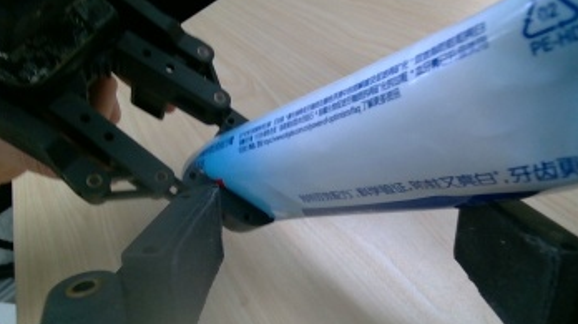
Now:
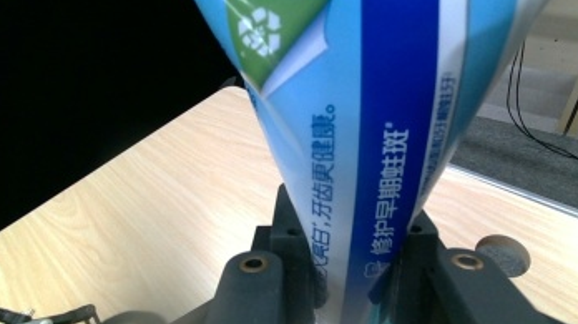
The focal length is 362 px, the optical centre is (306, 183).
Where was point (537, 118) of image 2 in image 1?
out of view
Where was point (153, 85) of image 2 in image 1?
out of view
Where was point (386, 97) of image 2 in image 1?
moved
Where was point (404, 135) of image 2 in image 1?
moved
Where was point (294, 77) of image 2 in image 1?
moved
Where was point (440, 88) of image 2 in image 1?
moved
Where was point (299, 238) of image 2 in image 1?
on the gripper
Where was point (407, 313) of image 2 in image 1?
on the gripper
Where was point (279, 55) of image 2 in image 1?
moved
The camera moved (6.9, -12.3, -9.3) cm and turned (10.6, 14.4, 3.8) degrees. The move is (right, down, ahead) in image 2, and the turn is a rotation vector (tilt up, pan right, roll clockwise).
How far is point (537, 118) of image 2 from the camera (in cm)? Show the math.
In image 1: out of view, so can't triangulate
Depth ≈ 135.6 cm
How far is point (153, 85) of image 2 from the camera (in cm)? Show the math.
In image 1: out of view, so can't triangulate
Depth ≈ 109.4 cm
